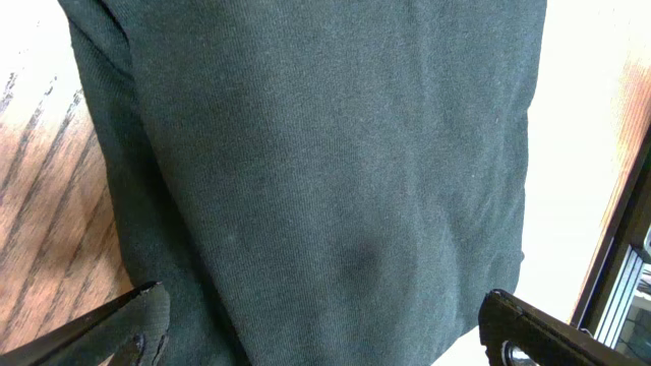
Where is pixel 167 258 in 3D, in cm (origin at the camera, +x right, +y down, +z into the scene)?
(-5.2, 2.4, 10.7)

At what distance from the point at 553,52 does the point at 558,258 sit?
0.167m

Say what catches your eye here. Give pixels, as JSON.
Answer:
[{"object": "dark fabric", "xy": [336, 162]}]

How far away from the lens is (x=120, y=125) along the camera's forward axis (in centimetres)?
9.9

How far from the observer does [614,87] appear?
0.902ft

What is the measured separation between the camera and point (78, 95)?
99 mm

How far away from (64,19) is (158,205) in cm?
6.0

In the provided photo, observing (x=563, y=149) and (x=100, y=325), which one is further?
(x=563, y=149)

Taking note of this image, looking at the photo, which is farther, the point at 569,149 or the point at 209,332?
the point at 569,149

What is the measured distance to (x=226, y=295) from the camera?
3.95 inches

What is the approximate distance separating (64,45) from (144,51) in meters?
0.030

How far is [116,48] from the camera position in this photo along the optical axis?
0.093 metres

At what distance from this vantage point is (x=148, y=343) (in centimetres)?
8.5

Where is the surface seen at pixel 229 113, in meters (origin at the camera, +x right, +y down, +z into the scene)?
(-0.026, -0.019, 0.088)

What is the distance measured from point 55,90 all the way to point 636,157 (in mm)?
444

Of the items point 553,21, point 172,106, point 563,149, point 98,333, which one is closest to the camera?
point 98,333

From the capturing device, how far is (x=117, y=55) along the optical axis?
0.308 feet

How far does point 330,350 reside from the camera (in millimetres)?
116
